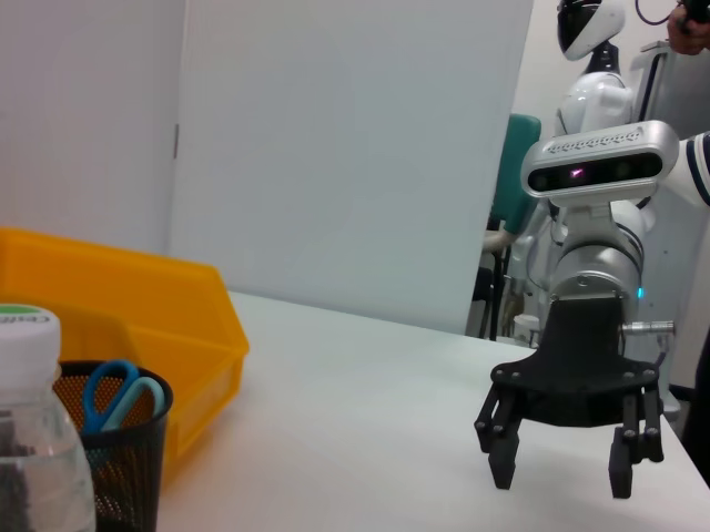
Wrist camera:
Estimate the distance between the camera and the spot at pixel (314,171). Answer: 83.9 cm
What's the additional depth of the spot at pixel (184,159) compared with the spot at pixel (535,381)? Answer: 42.1 cm
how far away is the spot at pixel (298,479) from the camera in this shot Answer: 47.4 cm
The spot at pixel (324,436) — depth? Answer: 53.9 cm
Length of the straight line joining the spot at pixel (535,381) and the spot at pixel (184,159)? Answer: 57.4 cm
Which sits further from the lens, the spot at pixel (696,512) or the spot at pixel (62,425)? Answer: the spot at pixel (696,512)
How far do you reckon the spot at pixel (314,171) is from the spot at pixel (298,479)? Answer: 45.3 cm
